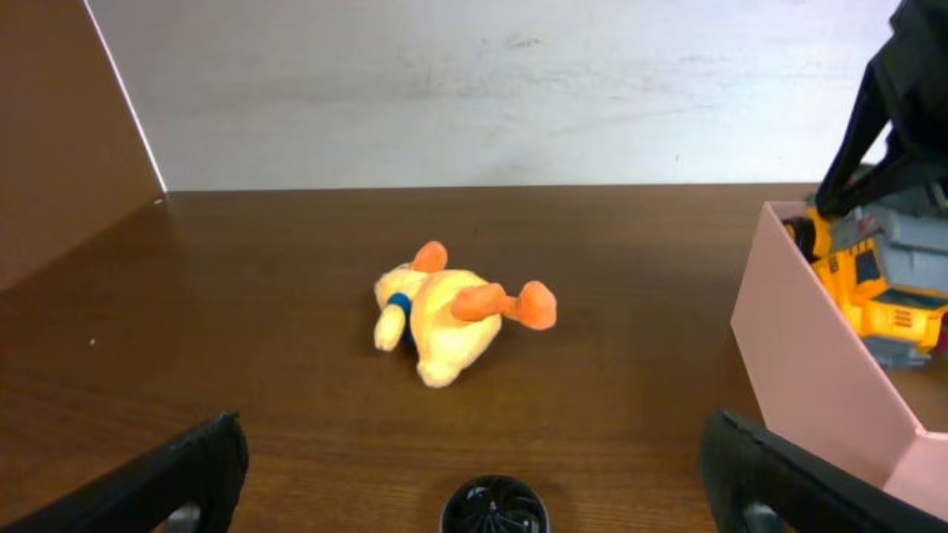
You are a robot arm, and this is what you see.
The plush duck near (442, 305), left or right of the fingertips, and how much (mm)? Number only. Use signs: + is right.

-22

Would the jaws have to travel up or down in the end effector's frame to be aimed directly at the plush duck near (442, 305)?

down

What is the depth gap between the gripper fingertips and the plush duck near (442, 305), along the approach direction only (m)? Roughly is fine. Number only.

0.20

